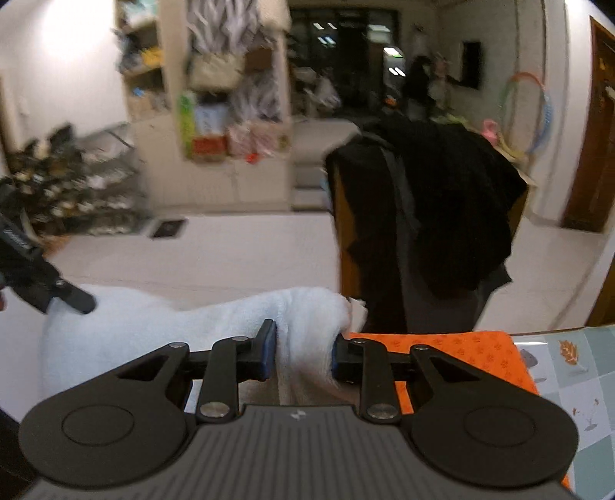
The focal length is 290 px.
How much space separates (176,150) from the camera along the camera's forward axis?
6.501ft

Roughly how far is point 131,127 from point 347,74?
3.138 meters

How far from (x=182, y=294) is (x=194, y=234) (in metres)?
0.643

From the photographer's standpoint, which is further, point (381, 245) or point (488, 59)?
point (488, 59)

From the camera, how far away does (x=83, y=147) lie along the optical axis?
1891 millimetres

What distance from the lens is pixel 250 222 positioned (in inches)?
83.01

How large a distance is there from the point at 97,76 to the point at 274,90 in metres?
1.561

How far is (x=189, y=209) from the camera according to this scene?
229.8cm

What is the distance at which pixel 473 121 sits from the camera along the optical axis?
9.364 ft

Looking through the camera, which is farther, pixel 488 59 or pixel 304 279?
pixel 488 59

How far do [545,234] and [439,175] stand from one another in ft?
7.571

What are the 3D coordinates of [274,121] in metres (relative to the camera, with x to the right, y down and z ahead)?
(-0.207, -1.019, 1.922)

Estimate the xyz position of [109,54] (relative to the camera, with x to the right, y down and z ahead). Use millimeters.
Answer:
(-1561, -1667, 1449)

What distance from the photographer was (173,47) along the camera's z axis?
61.68 inches

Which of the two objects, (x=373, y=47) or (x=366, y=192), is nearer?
(x=366, y=192)

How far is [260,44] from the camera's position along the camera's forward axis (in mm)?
1685

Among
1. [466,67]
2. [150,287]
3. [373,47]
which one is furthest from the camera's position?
[373,47]

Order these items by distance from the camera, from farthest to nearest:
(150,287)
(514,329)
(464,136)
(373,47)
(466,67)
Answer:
1. (373,47)
2. (466,67)
3. (150,287)
4. (514,329)
5. (464,136)

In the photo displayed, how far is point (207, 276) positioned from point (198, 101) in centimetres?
139.1

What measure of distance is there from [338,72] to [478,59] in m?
1.947

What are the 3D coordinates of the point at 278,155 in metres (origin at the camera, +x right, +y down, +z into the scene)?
(-0.177, -0.758, 1.976)

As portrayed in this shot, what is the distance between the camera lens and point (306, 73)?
2863mm

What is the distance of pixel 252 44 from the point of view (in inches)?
66.60
